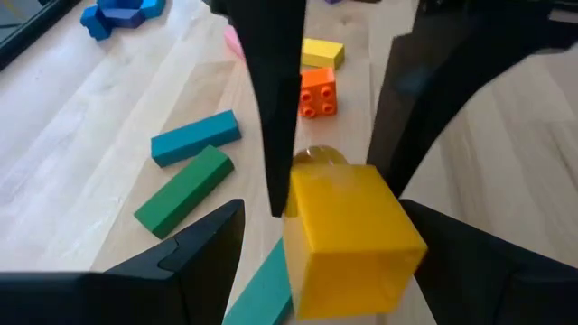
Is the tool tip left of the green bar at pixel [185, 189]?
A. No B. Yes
A
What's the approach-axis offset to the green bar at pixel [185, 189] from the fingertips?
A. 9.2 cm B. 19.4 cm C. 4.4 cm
A
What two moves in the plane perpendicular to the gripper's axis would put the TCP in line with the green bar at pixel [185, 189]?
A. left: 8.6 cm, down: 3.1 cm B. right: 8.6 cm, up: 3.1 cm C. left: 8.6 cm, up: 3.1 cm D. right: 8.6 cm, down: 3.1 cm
A
